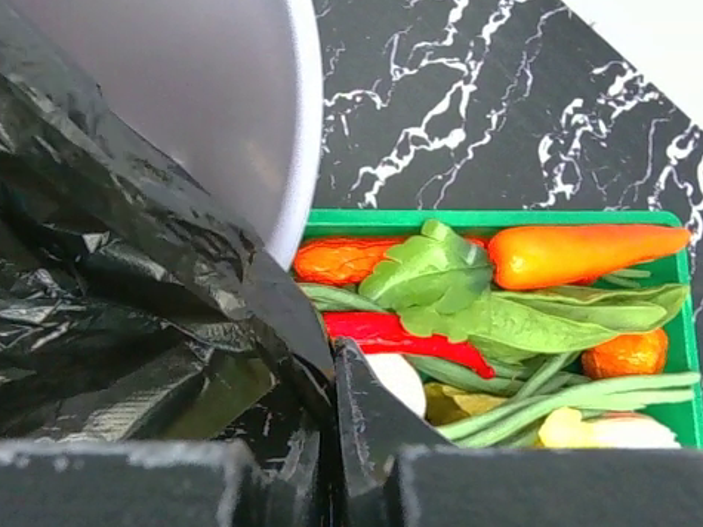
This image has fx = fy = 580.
Measured from the camera, the farther of the point at [19, 499] and the point at [144, 159] is the point at [144, 159].
Measured from the camera, the farther of the point at [145, 385] and the point at [684, 415] is the point at [684, 415].
Measured from the camera, the farther of the point at [234, 18] and the point at [653, 316] is the point at [653, 316].
Measured point to point, the point at [144, 159] and the point at [145, 385] are 6.9 centimeters apart.
The distance between the lens and the point at [475, 102] is 50.3 centimeters.
The straight-line distance between the point at [653, 316] and the point at [234, 18] is 36.6 centimeters.
